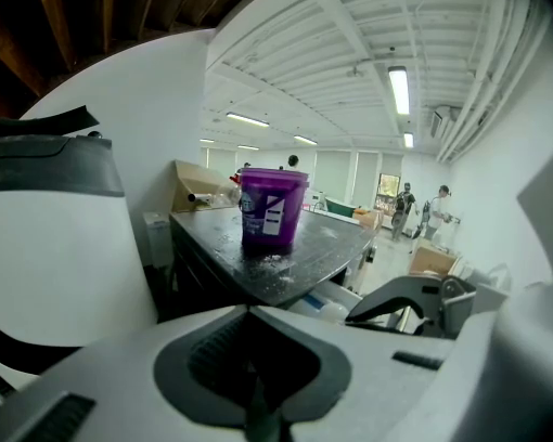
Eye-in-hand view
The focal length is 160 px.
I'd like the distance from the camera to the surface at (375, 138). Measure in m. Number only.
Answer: 4.238
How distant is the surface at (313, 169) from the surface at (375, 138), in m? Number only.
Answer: 2.374
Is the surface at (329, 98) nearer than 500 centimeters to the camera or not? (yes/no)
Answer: Yes
